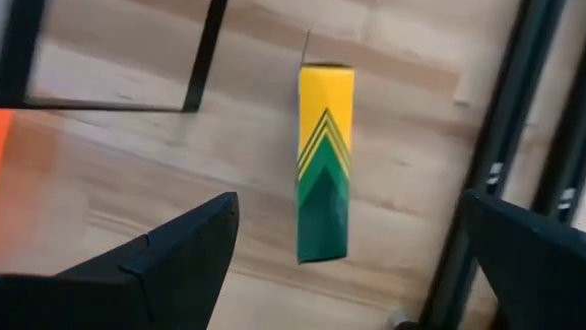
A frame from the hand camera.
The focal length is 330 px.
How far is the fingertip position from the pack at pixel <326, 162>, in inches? about 2.4 in
